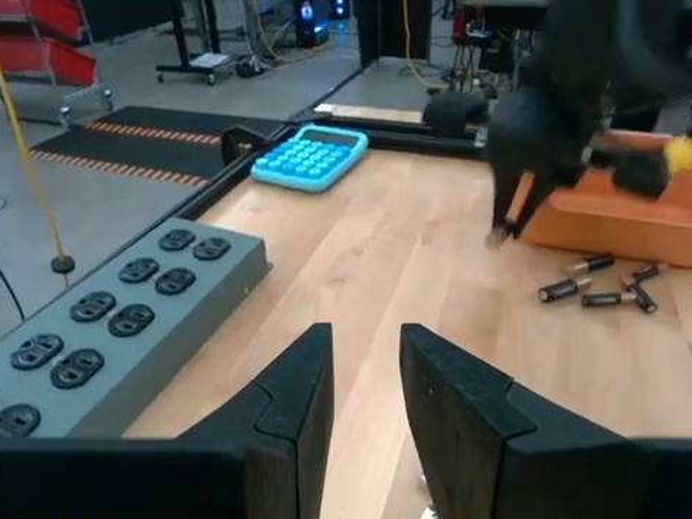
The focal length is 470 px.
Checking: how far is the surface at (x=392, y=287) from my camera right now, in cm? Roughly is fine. roughly 43 centimetres
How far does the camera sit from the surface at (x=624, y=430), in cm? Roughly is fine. roughly 31 centimetres
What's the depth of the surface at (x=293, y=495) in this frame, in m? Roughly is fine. roughly 0.06 metres
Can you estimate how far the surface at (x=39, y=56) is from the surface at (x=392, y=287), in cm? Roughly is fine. roughly 387 centimetres
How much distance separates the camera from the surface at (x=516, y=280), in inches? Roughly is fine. roughly 17 inches
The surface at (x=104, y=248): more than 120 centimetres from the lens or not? yes
